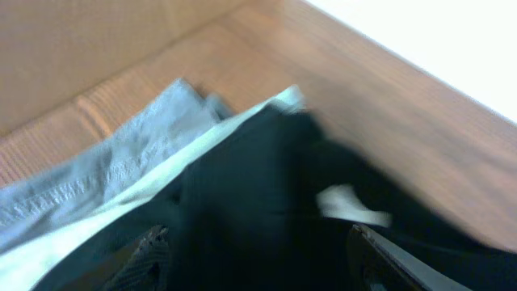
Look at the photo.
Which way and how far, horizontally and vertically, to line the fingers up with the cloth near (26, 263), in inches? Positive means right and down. -5.6, +2.5
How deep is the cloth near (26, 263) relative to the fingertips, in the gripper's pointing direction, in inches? 1.6
